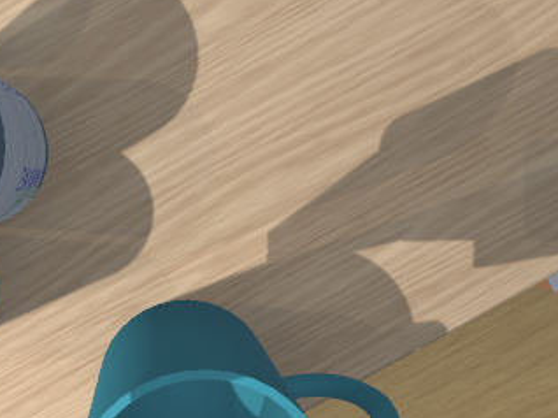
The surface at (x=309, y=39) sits 0.280 m from the camera.
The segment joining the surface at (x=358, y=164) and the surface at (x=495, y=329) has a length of 0.775 m.
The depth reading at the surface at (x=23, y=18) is 0.253 m.
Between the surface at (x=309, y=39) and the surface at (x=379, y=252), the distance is 0.102 m.
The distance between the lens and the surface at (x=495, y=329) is 0.979 m.
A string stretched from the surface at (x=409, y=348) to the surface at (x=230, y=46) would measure 0.164 m.
